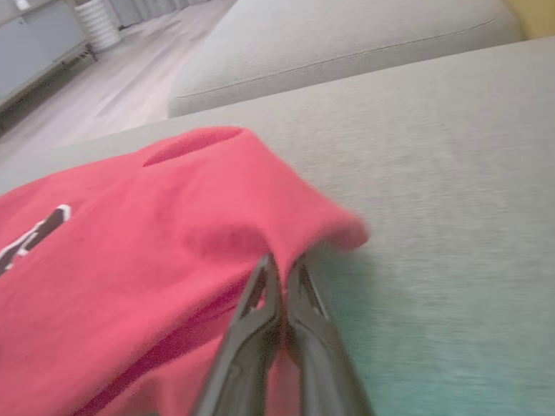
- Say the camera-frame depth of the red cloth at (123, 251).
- 13.6 cm.
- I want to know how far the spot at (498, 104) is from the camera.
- 22.8 cm.
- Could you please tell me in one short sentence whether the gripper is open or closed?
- The gripper is closed, with its jaws pinched together.
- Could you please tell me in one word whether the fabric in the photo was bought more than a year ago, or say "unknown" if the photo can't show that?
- Unknown
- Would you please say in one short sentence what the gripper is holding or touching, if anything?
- The gripper is holding a piece of red fabric.
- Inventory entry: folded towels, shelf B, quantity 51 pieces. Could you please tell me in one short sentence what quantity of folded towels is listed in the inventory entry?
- The listed quantity is 51 pieces.
